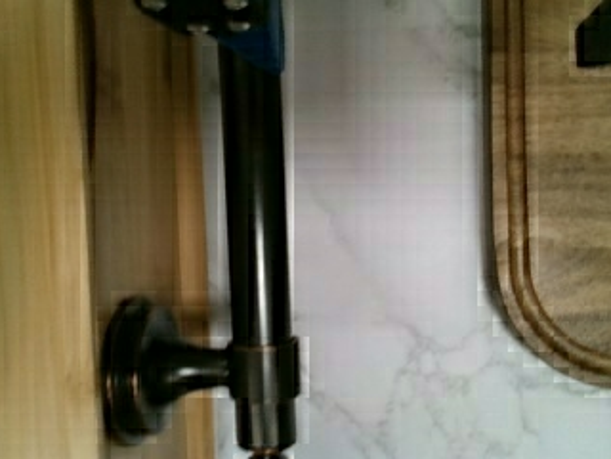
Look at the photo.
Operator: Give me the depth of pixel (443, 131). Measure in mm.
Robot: Around 279 millimetres
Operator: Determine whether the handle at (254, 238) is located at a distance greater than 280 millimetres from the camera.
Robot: No
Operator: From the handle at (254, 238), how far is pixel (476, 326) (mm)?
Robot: Around 135 millimetres
